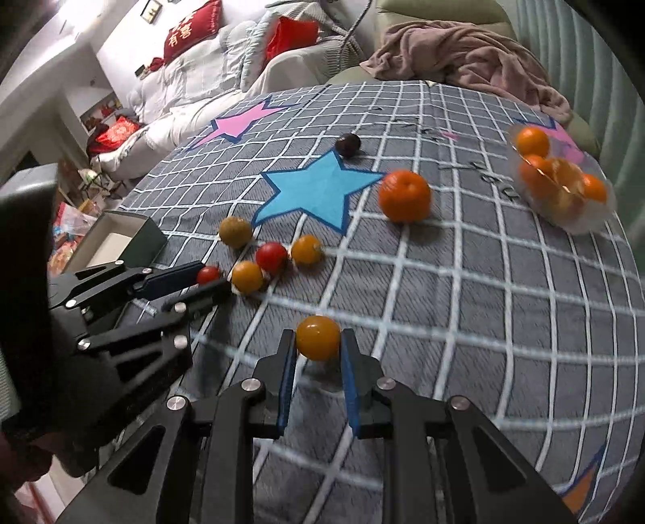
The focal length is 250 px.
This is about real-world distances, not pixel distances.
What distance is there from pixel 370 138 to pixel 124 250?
286 millimetres

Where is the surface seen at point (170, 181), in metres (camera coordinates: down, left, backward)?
(-0.151, 0.233, -0.327)

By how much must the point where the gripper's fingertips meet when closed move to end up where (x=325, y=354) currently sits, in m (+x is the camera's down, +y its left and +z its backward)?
(0.000, -0.003, 0.018)

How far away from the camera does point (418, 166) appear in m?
0.20

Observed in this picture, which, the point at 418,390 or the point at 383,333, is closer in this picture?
the point at 418,390

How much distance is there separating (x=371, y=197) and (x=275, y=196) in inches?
3.41

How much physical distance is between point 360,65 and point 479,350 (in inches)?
37.57

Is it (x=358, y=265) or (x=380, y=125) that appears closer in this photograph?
(x=358, y=265)

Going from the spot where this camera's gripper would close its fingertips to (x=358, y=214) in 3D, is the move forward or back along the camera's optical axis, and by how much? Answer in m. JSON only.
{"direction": "forward", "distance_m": 0.055}

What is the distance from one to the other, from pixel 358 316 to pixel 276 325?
0.164 ft

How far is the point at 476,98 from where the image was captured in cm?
28.3

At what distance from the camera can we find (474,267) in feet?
0.44

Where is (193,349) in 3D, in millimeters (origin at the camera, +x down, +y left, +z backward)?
(51, 85, -152)

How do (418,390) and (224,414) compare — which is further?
(418,390)

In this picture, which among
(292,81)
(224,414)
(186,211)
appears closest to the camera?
(224,414)

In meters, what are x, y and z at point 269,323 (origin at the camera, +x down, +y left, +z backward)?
(0.030, 0.029, -0.151)

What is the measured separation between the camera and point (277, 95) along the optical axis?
1.491 feet

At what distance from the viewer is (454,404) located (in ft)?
0.20

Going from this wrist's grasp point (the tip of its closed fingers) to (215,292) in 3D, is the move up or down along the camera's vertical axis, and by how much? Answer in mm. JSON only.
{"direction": "up", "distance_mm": 25}

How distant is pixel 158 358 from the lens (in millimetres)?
94

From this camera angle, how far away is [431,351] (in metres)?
0.12

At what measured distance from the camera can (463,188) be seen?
0.17 metres

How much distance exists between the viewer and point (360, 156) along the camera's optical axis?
0.753ft

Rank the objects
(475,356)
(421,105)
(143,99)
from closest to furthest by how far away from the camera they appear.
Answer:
(475,356) < (421,105) < (143,99)

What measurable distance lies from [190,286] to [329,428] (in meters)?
0.14

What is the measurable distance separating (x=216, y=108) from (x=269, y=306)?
122.9 centimetres

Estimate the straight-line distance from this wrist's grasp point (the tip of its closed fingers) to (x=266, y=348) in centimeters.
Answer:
3.4
